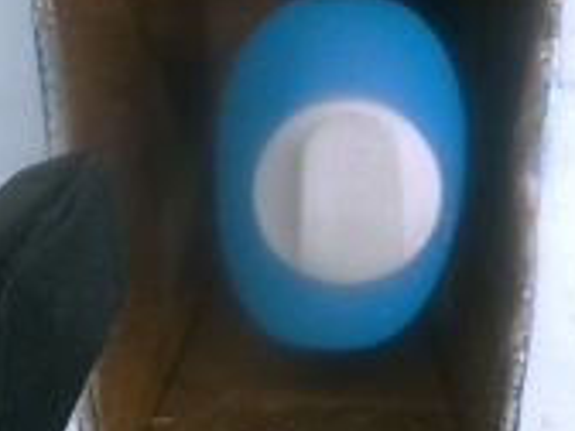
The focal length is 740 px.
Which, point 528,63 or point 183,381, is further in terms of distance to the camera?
point 183,381

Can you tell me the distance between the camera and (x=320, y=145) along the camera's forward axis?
12.0 centimetres

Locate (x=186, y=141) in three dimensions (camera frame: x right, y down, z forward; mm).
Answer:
(-34, -26, 254)

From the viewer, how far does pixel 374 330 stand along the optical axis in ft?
0.520

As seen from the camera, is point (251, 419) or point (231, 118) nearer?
point (231, 118)

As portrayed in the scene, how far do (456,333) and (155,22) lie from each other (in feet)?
0.407

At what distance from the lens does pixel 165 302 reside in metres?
0.230

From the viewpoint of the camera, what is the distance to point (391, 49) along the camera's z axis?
141 mm

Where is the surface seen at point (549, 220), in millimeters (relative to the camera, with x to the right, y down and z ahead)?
(115, 2, 323)

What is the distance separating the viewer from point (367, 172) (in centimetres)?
12.1

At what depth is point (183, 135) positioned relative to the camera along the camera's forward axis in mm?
250

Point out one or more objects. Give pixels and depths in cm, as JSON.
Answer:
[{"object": "white cap", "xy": [347, 193], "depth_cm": 12.2}, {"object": "box walls", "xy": [70, 76], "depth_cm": 15.3}]

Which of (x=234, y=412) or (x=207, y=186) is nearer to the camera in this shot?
(x=234, y=412)

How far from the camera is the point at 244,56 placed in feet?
0.491

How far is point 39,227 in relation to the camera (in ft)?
0.258

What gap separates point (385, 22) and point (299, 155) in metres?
0.041

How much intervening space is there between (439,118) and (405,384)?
111 millimetres

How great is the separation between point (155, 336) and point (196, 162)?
7.4 centimetres
